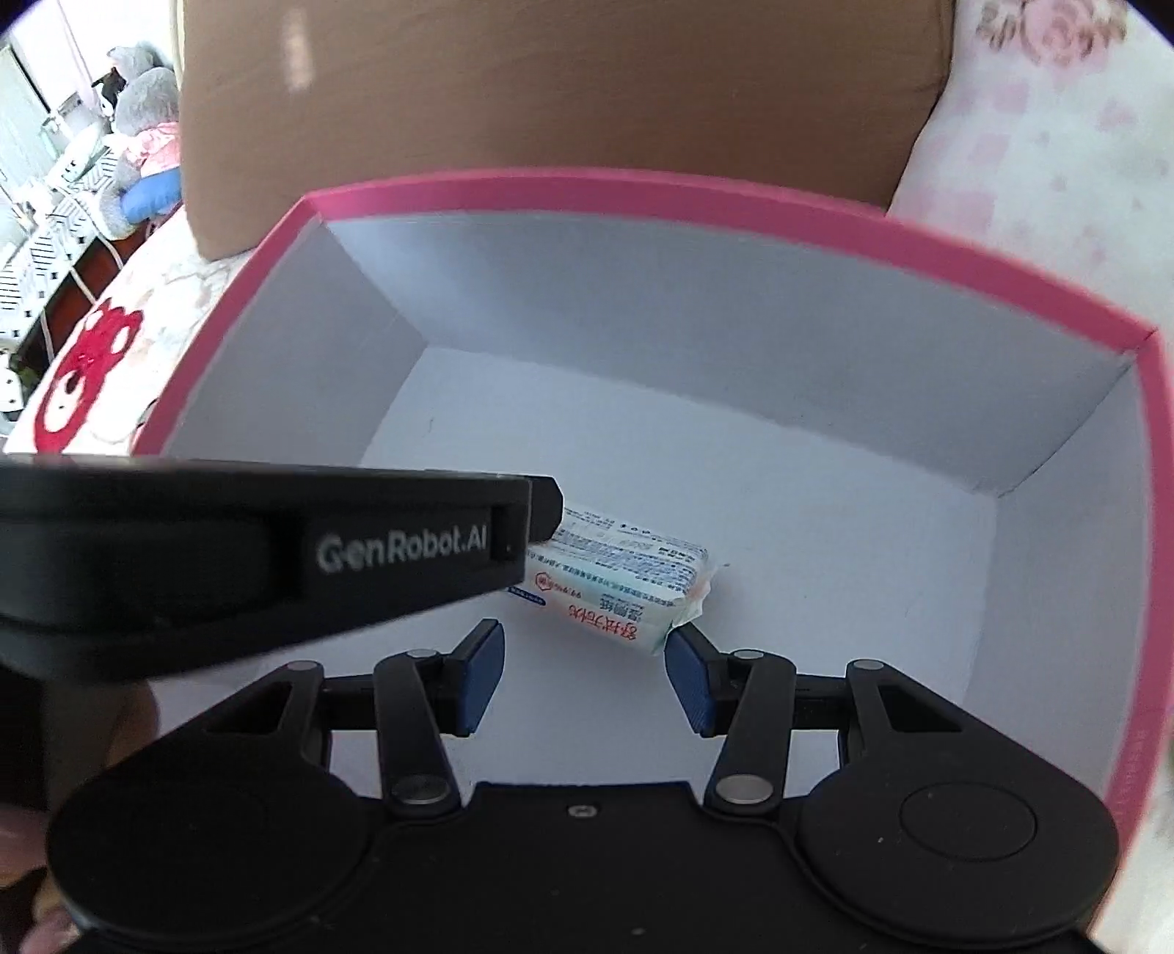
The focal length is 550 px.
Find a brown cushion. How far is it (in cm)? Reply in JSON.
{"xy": [312, 94], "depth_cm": 27.7}
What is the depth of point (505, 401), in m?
0.23
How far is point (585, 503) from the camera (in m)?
0.21
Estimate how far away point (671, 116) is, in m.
0.21
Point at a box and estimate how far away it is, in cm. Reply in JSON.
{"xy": [919, 445], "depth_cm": 17.7}
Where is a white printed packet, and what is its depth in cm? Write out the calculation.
Pixel: (629, 581)
Endpoints: (540, 543), (701, 610)
Size in pixels = sqrt((701 - 540)^2 + (610 - 543)^2) = 174 px
True size: about 3.9 cm
Depth = focal length * true size / size in pixels = 550 * 3.9 / 174 = 12.3 cm
